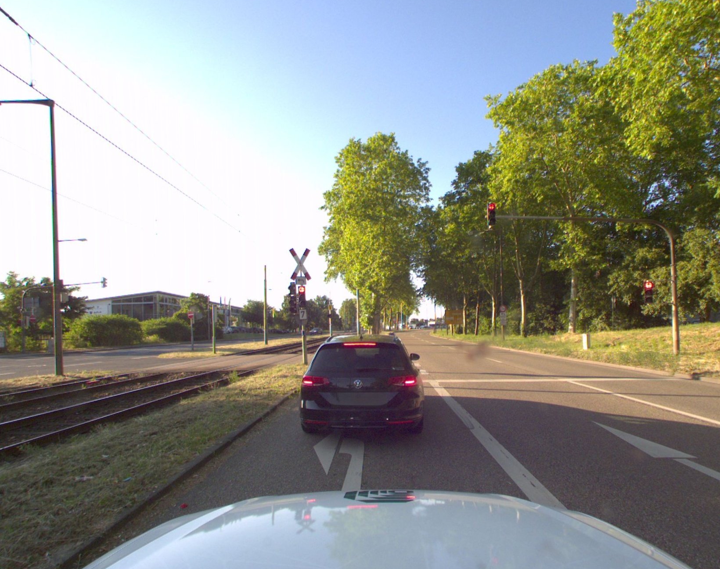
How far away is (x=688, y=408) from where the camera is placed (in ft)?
24.2

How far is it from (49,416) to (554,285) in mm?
52957

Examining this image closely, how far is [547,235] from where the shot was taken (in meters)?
50.7

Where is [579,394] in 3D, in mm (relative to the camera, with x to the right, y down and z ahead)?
(5002, 2470, 9334)

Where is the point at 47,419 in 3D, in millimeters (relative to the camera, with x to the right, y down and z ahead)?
(-5894, 2550, 8033)

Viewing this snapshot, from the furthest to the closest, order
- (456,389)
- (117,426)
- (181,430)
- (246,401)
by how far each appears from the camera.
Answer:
(456,389) > (246,401) > (117,426) > (181,430)

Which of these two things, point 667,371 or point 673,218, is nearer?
point 667,371

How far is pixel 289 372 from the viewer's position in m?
13.4

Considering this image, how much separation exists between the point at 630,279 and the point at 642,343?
10.5m

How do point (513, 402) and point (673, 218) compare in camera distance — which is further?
point (673, 218)

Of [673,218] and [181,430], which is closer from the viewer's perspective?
[181,430]

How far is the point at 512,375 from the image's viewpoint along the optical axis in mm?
13050

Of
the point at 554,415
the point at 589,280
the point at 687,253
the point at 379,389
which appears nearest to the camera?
the point at 379,389

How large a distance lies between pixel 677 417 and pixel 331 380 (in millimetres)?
5866

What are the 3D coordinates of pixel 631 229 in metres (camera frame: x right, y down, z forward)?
(19.81, -3.84, 30.91)

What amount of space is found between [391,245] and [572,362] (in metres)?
21.4

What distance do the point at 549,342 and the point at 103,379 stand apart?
75.1 feet

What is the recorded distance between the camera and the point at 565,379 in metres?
11.9

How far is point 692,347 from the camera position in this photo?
16.2 metres

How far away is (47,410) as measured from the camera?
9.21 m

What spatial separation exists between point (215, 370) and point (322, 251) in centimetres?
4868

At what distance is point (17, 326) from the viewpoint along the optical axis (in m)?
35.5

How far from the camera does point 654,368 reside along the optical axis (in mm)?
13850
